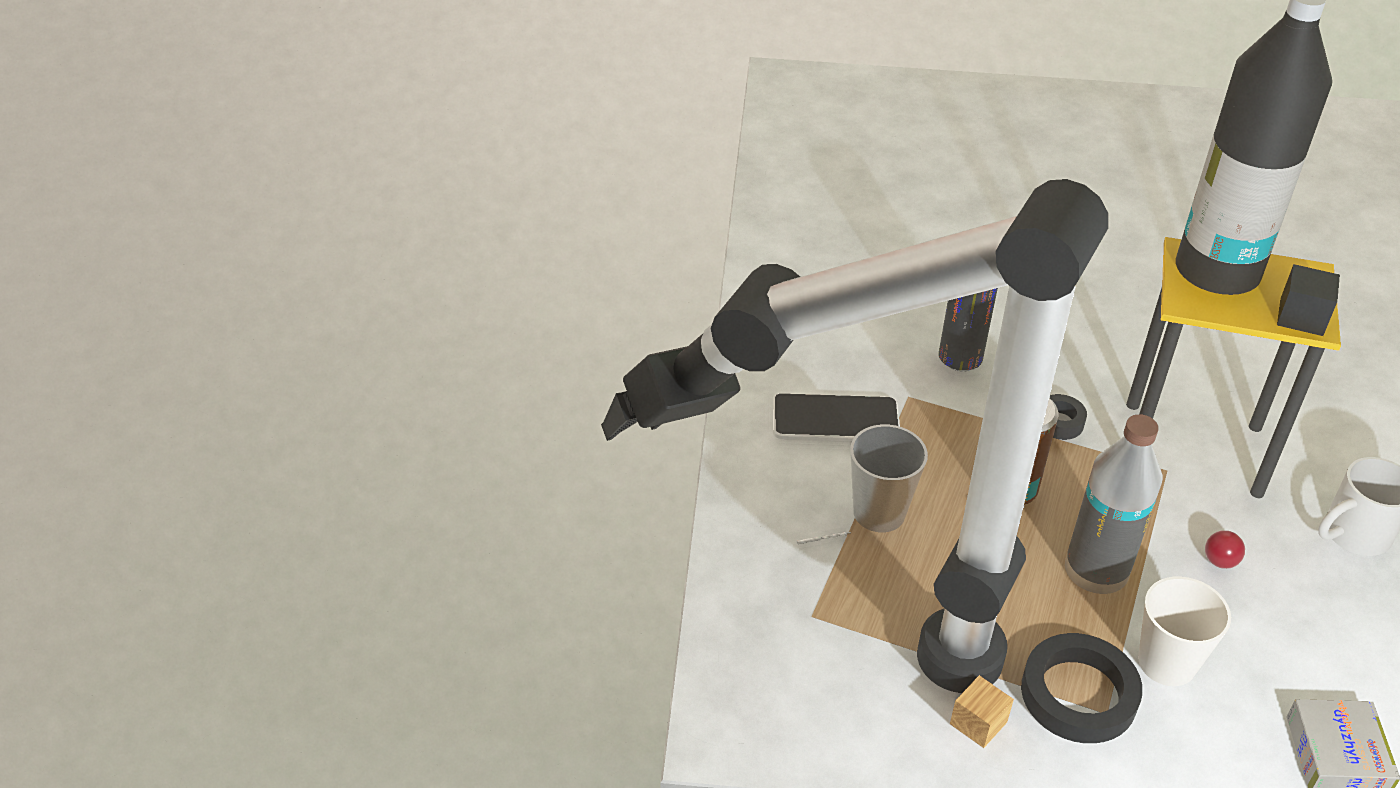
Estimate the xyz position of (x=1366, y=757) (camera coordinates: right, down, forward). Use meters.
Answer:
(0.610, 0.333, 1.390)

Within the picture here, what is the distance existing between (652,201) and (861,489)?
2018mm

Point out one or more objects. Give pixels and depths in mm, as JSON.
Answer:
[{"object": "phone", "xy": [830, 415], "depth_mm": 1727}]

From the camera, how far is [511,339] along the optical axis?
10.318 ft

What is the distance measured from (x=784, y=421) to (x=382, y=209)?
1.969 metres

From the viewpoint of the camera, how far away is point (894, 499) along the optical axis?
1.566 meters

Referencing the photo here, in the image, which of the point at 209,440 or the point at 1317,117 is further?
the point at 209,440

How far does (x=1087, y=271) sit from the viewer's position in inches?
76.32

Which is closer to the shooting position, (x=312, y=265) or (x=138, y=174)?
(x=312, y=265)

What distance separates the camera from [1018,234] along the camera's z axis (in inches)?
43.48

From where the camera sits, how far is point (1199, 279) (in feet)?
5.070

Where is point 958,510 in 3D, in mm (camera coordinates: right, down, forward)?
(279, 126, 1638)

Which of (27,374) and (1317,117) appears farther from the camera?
(27,374)

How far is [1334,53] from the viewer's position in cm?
403.5

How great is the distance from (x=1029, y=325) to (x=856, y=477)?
0.437m

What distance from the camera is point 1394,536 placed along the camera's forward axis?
62.77 inches

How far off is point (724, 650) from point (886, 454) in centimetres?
28.2

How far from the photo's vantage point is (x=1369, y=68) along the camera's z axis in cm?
398.5
